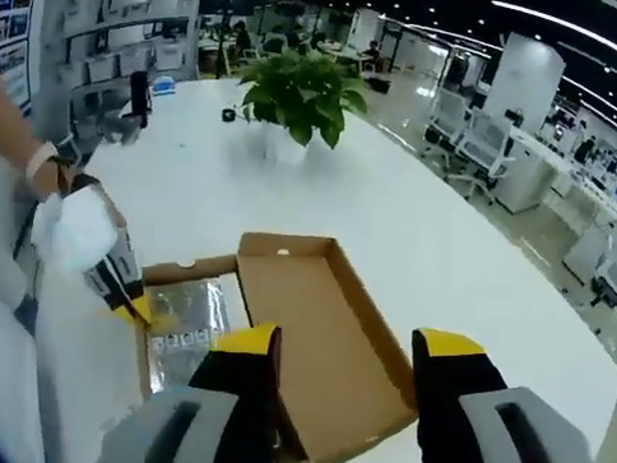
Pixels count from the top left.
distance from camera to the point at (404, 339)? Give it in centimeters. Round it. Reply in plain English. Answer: The camera sees the point at (404, 339) at a depth of 40 centimeters.
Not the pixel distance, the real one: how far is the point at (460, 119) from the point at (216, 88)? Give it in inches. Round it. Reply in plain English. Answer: Measured point to point, the point at (460, 119) and the point at (216, 88) are 99 inches apart.
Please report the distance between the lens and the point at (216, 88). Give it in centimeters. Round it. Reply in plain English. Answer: The distance from the camera to the point at (216, 88) is 132 centimeters.
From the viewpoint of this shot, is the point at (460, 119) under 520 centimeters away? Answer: yes
